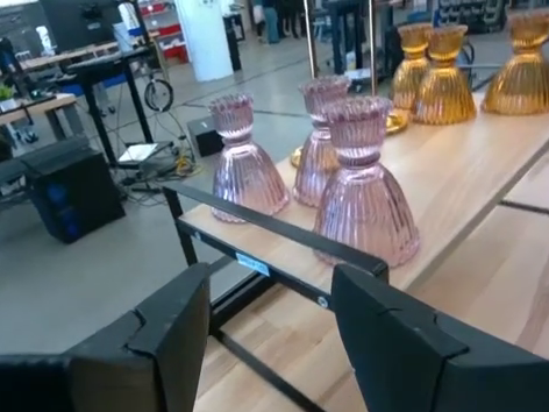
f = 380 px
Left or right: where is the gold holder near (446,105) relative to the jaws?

Right.

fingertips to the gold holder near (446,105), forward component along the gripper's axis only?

31 cm.

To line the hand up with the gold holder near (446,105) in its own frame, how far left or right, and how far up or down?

Right: 21 cm and up: 3 cm.

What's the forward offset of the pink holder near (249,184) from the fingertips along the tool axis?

20 cm.

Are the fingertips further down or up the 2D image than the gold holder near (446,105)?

Down.

